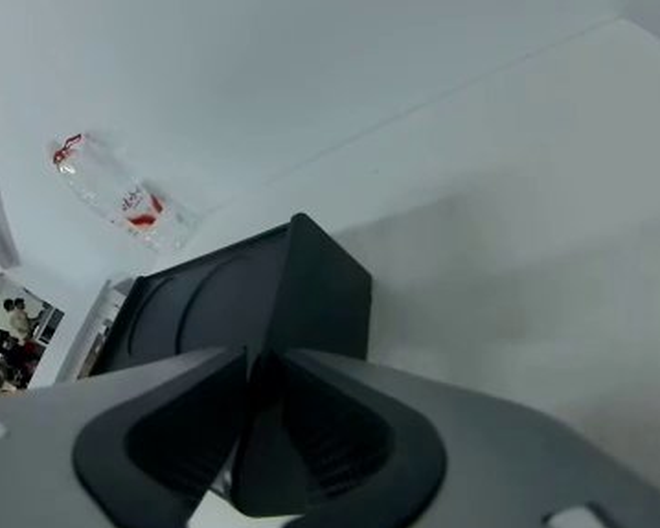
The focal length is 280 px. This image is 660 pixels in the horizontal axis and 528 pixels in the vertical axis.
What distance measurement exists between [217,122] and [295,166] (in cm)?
12.1

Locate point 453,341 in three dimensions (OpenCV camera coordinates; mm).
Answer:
(68, 43, 154)

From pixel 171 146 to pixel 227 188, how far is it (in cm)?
11.1

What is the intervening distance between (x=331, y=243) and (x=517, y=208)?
12.1cm

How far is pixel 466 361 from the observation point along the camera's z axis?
0.474ft

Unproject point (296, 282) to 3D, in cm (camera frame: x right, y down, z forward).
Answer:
(-1.6, 0.9, 13.9)

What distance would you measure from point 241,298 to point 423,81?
0.273 metres

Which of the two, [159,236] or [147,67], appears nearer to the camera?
[147,67]

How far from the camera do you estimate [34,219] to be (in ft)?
2.059

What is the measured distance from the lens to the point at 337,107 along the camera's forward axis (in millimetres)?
284

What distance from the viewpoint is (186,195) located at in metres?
0.433

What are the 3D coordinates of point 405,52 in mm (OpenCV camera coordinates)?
(83, -198, 224)

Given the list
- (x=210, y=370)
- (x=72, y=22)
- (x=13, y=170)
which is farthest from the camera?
(x=13, y=170)

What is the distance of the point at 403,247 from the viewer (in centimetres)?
20.4

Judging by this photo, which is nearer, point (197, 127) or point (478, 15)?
point (478, 15)

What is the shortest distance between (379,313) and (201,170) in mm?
347

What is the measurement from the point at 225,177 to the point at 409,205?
0.293 m

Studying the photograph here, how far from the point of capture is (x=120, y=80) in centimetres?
24.3

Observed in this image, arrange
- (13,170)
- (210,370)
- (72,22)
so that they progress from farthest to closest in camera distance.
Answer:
(13,170), (72,22), (210,370)

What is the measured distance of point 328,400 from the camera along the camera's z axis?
0.285 ft

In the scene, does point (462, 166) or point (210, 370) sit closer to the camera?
point (210, 370)

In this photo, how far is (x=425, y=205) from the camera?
0.210 metres

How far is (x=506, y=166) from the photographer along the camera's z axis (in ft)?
0.600
